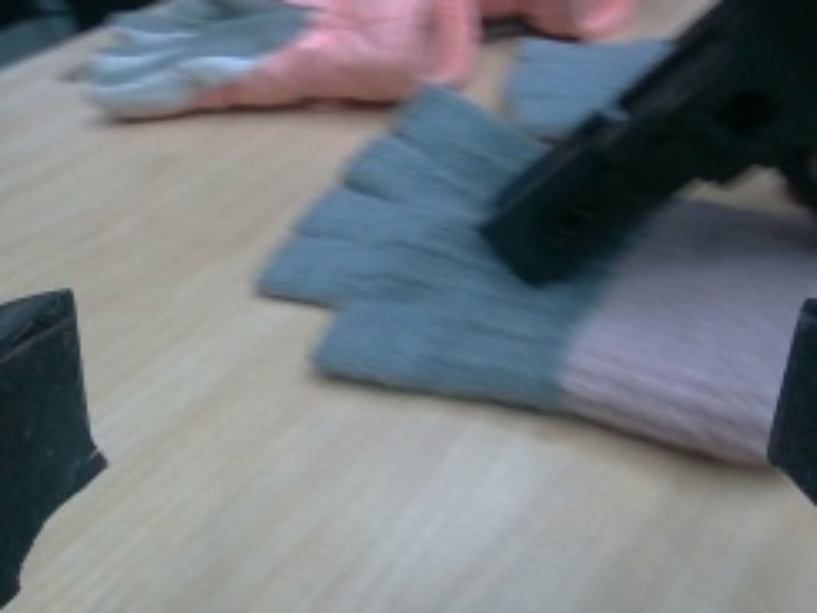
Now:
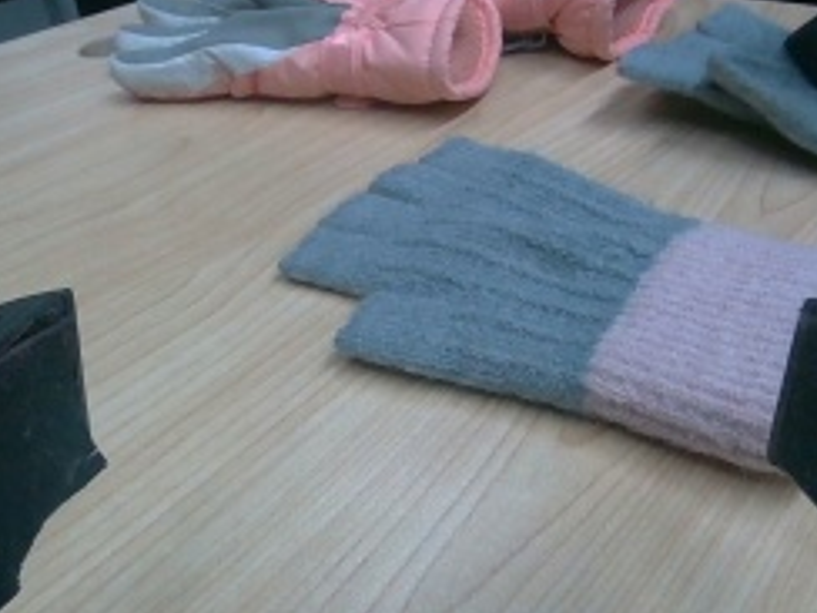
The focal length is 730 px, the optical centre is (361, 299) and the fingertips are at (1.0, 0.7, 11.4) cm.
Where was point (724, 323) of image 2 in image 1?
[701, 310]
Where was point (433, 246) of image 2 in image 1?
[406, 248]
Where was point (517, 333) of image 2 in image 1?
[491, 334]
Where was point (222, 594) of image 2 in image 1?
out of view
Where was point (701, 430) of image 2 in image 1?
[683, 426]
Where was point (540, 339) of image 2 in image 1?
[514, 340]
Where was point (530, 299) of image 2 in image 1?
[503, 298]
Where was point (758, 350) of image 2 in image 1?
[737, 337]
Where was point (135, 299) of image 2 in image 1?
[116, 324]
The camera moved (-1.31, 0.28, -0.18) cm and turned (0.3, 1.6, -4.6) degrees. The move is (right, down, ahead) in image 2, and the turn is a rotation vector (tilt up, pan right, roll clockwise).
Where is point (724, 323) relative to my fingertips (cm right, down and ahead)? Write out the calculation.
Match in image 1: (701, 310)
Lens distortion: small
Corrected for the turn = (701, 310) rotated by (-0.3, -1.6, 4.6) degrees = (674, 340)
Disparity in x = 674 - 724 = -50 px
Pixels from centre = 674 - 361 = 313 px
Depth = (focal length · move right - pixels from centre · move ahead) / disparity = (730 · (-1.31) - 313 · (-0.18)) / (-50) = (-956.3 - (-56.34)) / (-50) = -899.96 / (-50) = 18.0 cm
Right of the camera = (x - centre x) · depth / focal length = (724 - 361) · 18.0 / 730 = 9.0 cm
Down from the camera = (y - centre y) · depth / focal length = (323 - 299) · 18.0 / 730 = 0.6 cm
From the fingertips = (right, down, depth) - fingertips = (9.0, 0.6, 18.0) - (1.0, 0.7, 11.4) = (8.0, -0.1, 6.6) cm
Would the fingertips close on that exact spot? no
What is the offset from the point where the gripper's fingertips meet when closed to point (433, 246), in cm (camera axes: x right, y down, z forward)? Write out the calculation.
Match in image 1: (406, 248)
Lens distortion: small
Corrected for the turn = (406, 248) rotated by (-0.3, -1.6, 4.6) degrees = (389, 255)
Disparity in x = 389 - 433 = -44 px
Pixels from centre = 389 - 361 = 28 px
Depth = (focal length · move right - pixels from centre · move ahead) / disparity = (730 · (-1.31) - 28 · (-0.18)) / (-44) = (-956.3 - (-5.04)) / (-44) = -951.26 / (-44) = 21.6 cm
Right of the camera = (x - centre x) · depth / focal length = (433 - 361) · 21.6 / 730 = 2.1 cm
Down from the camera = (y - centre y) · depth / focal length = (246 - 299) · 21.6 / 730 = -1.6 cm
From the fingertips = (right, down, depth) - fingertips = (2.1, -1.6, 21.6) - (1.0, 0.7, 11.4) = (1.1, -2.3, 10.2) cm
Would the fingertips close on that exact spot? no
